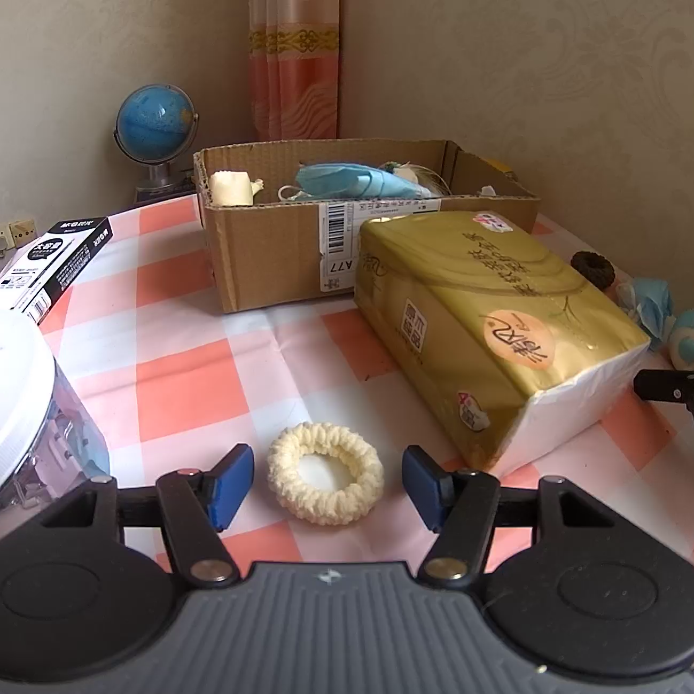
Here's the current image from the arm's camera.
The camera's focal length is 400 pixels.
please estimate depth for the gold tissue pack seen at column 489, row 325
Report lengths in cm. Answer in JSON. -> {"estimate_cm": 14}
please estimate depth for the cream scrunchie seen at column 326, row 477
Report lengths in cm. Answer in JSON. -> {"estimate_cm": 15}
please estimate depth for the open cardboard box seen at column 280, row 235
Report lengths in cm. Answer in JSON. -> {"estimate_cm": 20}
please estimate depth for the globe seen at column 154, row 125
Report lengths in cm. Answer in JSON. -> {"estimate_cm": 76}
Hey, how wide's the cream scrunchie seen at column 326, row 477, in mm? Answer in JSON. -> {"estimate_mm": 43}
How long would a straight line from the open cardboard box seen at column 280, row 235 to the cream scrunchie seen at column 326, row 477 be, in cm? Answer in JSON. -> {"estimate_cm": 12}
